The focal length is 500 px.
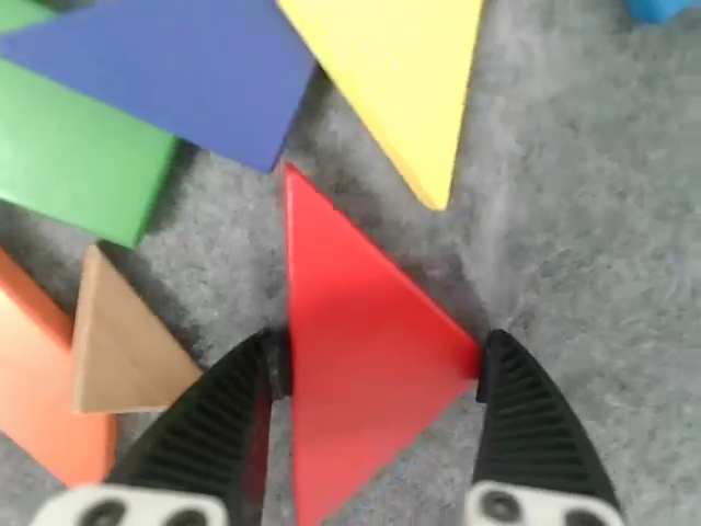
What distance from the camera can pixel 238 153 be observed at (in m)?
0.093

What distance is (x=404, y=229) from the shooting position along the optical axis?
112mm

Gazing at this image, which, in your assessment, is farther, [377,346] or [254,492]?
[377,346]

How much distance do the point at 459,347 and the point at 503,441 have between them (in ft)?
0.097

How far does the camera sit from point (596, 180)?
0.363 ft

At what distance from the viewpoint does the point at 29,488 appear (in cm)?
12.8

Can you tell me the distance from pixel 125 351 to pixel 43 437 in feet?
0.096

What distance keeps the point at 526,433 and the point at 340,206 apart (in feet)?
0.189

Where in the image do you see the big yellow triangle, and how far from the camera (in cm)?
[400,76], 9.1 cm

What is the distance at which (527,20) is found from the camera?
0.321 feet

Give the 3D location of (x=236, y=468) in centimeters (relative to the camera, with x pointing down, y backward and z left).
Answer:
(3.5, -8.3, 1.8)

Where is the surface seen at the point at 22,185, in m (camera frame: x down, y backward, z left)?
(-0.014, -0.095, 0.062)

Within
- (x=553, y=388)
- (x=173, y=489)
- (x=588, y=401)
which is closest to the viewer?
(x=173, y=489)

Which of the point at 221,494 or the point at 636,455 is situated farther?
the point at 636,455

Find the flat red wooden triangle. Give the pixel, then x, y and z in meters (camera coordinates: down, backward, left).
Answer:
[356, 318], at (0.013, -0.107, -0.003)

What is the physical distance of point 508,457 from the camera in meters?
0.085

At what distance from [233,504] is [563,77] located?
100 millimetres

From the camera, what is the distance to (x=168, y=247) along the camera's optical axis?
11.0 cm

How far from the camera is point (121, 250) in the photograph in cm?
11.0

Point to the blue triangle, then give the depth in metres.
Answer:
[176,65], 0.085 metres

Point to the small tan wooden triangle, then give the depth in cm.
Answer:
[127,351], 10.7 cm
